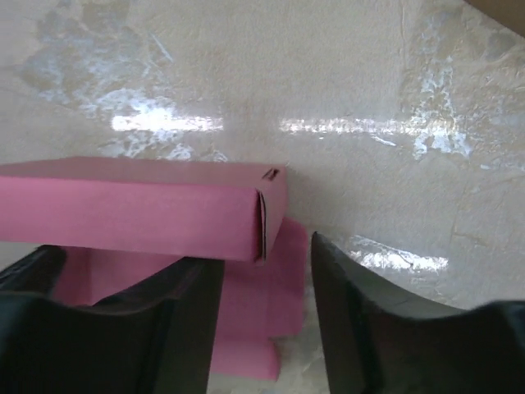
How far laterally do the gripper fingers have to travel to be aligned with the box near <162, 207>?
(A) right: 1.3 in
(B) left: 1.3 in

(B)

